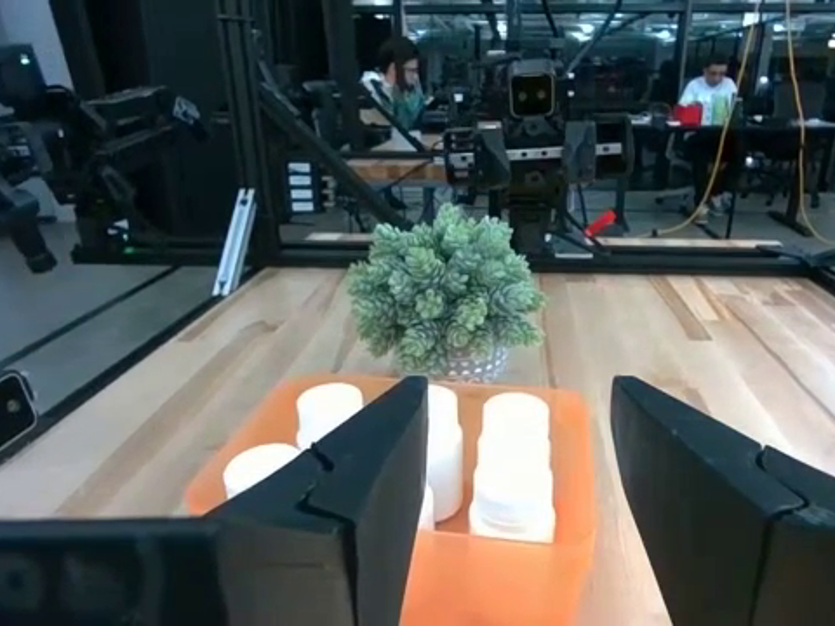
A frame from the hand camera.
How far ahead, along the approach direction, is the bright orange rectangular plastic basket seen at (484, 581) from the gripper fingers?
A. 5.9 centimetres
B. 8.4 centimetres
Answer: B
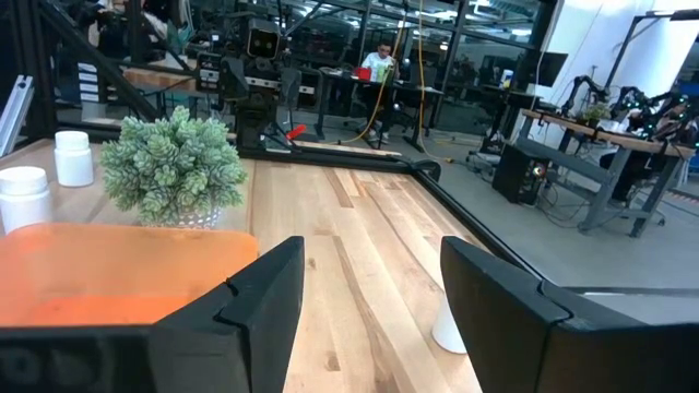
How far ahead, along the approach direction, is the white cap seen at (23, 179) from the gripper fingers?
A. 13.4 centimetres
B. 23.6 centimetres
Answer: B
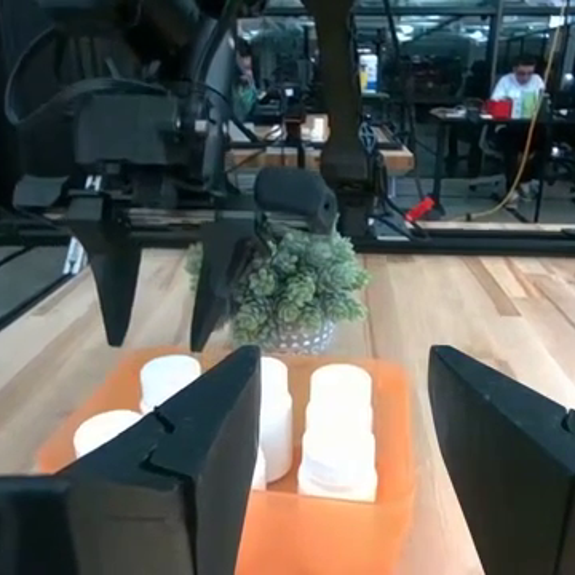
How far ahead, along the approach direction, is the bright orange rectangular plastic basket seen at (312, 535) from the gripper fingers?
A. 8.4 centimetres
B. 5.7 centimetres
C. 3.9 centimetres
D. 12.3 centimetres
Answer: A
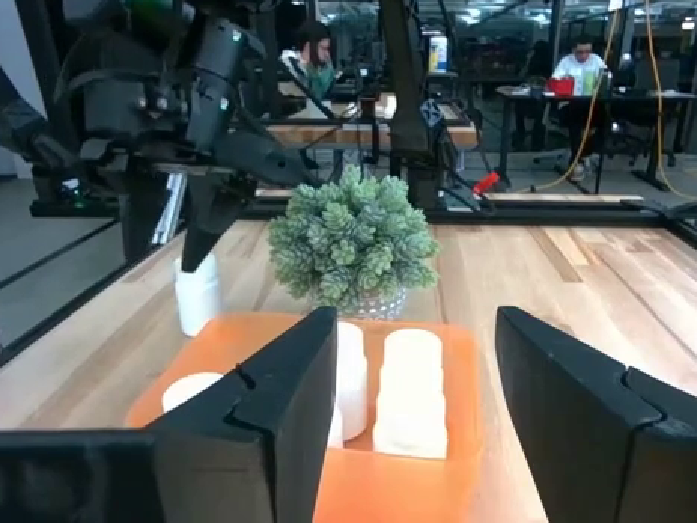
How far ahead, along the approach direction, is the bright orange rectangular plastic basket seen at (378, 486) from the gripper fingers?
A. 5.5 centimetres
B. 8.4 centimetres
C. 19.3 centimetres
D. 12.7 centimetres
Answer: B
